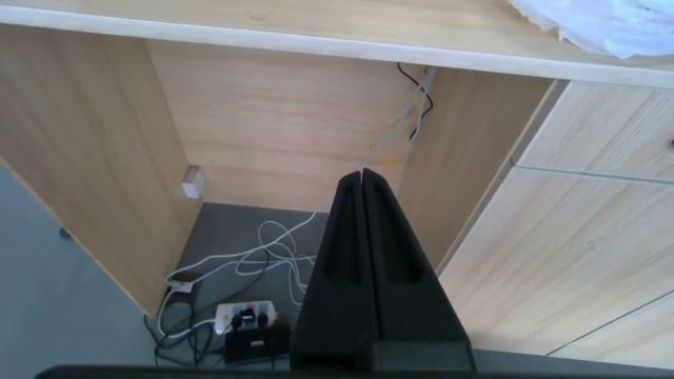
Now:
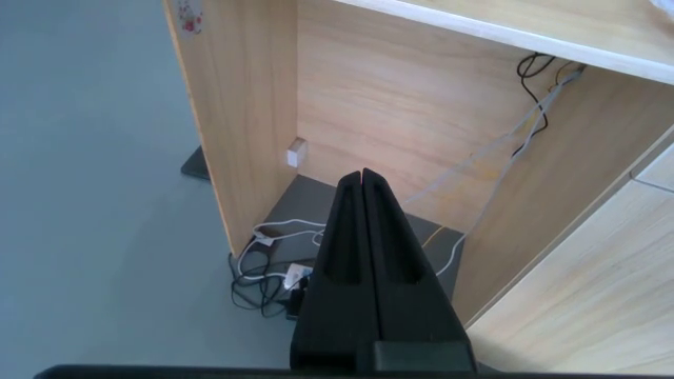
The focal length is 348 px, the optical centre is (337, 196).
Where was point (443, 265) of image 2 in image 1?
hidden
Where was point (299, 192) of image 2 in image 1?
[209, 223]
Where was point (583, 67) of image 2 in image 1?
hidden
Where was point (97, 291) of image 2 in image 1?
out of view
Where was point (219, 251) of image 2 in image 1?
[131, 317]
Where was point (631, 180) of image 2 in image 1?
[513, 167]
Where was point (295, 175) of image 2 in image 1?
[200, 205]
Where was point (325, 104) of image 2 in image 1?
[209, 125]
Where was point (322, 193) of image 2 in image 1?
[236, 216]
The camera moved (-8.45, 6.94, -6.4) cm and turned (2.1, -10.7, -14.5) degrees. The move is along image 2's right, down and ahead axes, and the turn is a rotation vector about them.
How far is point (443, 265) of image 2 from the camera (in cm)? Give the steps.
Match in image 1: hidden, so can't triangulate
Depth ≈ 124.3 cm
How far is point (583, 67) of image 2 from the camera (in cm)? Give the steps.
Match in image 1: hidden, so can't triangulate
Depth ≈ 75.2 cm
